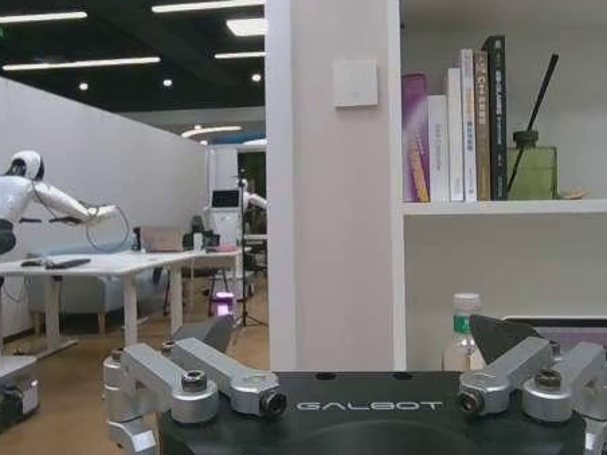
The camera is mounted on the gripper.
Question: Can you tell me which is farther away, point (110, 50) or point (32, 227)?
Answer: Looks like point (110, 50).

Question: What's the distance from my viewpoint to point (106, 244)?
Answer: Maybe 15.4 ft.

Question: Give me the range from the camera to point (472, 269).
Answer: 3.3 ft from the camera.

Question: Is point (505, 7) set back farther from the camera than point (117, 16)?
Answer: no

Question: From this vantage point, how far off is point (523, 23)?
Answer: Its depth is about 3.0 ft.

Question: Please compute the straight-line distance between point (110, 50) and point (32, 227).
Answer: Somewhere around 10.7 ft.

